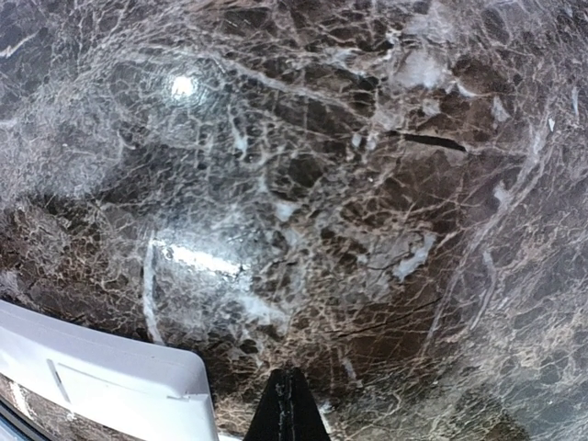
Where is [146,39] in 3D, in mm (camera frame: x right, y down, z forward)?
(-41, -54, 77)

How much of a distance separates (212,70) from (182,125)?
1.7 cm

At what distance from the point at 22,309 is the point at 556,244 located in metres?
0.205

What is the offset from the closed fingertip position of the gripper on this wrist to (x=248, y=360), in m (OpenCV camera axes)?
(-0.012, -0.006, 0.002)

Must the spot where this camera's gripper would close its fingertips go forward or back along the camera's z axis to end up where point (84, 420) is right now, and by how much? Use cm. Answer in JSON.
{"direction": "forward", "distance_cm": 3.3}

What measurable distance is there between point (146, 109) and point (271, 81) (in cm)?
3.8

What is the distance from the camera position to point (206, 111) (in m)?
0.080

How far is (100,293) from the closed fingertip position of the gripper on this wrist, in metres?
0.073

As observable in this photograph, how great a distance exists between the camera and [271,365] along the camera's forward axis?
95 mm

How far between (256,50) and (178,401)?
0.099m

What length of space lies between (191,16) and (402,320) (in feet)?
0.350

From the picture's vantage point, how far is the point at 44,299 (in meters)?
0.107

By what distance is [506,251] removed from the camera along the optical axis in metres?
0.076

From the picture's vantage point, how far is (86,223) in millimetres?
94

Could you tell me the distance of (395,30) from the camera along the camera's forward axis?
6.8 cm

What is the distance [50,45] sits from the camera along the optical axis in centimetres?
8.1

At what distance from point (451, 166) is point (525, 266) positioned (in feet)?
0.134

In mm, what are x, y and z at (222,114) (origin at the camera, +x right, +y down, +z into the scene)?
(-17, -28, 79)

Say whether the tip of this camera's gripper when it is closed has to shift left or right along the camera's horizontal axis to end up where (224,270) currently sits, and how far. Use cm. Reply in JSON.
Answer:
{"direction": "left", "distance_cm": 1.8}

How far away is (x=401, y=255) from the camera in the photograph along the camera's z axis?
0.081 m

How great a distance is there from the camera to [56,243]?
0.098 meters

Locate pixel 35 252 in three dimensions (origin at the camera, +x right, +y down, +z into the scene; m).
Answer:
(-0.104, 0.013, 0.102)
